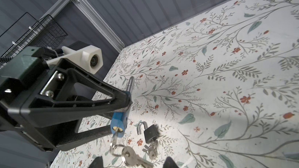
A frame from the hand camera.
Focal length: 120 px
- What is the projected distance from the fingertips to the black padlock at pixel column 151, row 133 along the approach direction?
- Roughly 14.4 cm ahead of the tips.
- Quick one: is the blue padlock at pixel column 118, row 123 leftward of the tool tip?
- Yes.
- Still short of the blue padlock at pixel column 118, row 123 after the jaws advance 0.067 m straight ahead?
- No.
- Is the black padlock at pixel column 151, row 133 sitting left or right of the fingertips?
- Right.
